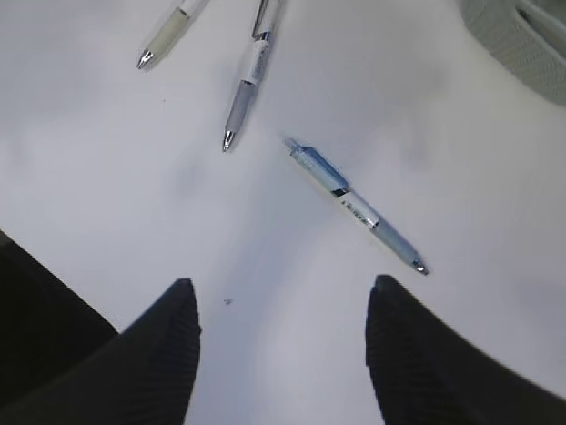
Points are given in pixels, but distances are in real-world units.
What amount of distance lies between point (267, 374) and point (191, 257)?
0.108 metres

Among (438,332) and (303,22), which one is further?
(303,22)

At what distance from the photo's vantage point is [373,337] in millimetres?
115

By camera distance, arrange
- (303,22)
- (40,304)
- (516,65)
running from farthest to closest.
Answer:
(40,304), (303,22), (516,65)

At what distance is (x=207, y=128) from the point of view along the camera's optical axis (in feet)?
1.131

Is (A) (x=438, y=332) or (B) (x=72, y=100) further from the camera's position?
(B) (x=72, y=100)

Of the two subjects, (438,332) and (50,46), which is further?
(50,46)

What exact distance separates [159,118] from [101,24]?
0.282 ft

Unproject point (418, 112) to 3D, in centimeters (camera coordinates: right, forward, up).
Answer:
(10.3, 34.0, 7.7)

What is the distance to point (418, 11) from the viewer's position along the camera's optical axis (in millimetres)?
336

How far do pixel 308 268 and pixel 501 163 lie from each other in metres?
0.167

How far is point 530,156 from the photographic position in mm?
339

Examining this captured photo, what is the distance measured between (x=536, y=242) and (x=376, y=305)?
287mm

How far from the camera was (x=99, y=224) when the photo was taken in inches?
13.80

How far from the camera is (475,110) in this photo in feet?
1.110

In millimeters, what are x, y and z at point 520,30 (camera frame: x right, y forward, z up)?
(143, 266, 109)

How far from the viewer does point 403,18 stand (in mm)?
337

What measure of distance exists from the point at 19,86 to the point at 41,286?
242mm

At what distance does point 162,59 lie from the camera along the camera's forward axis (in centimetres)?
34.4

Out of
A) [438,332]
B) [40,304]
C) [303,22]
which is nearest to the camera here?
[438,332]

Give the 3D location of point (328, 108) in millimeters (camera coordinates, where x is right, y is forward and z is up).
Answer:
(35, 342, 80)

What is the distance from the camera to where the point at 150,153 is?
1.138 feet

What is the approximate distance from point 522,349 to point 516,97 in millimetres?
191
